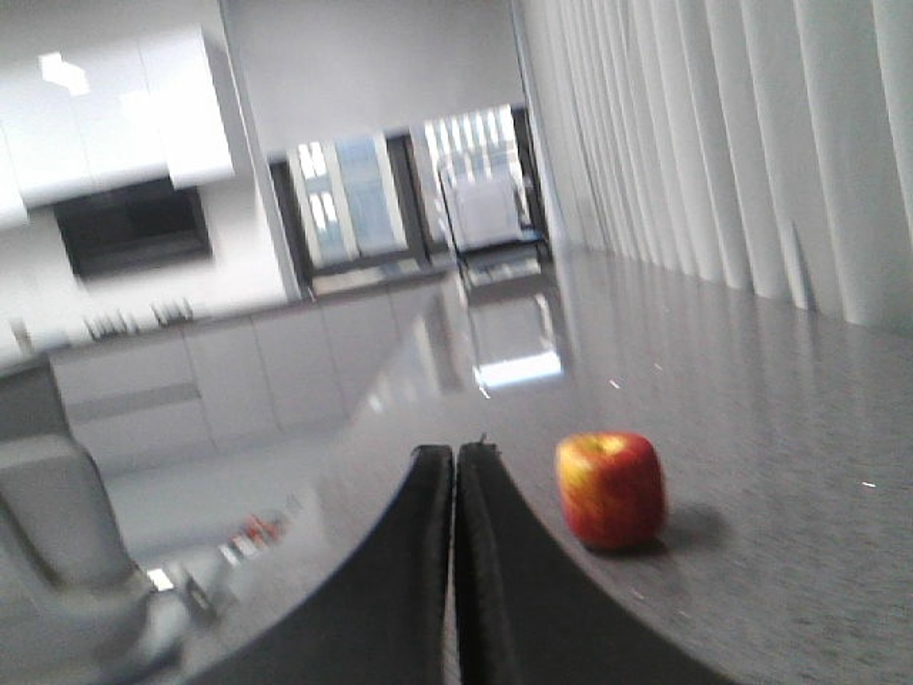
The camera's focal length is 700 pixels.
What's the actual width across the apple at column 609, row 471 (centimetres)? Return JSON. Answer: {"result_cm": 6.4}
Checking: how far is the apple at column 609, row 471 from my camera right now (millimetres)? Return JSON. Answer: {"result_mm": 437}
